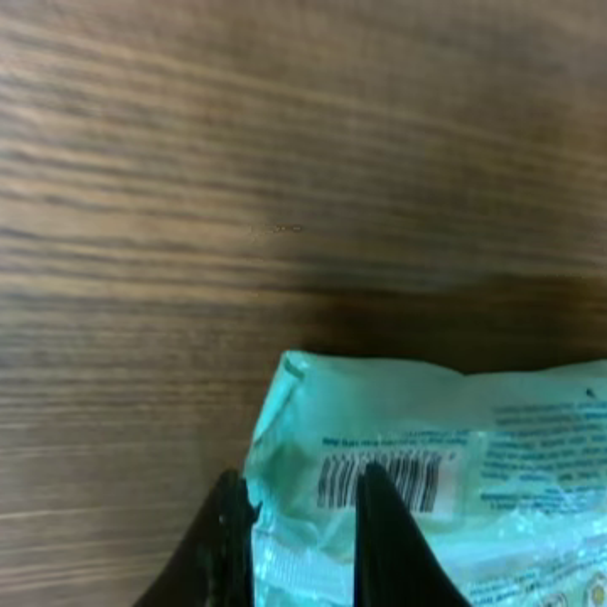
Prompt: From the camera's view, the space between the teal packet at (547, 462) and the barcode at (412, 469) lies on which side of the barcode at (412, 469), right or left?
Response: Right

Prompt: Which way, right or left in the image, would the teal packet at (547, 462) be shoved if the barcode at (412, 469) were pushed straight into it?
Response: Right

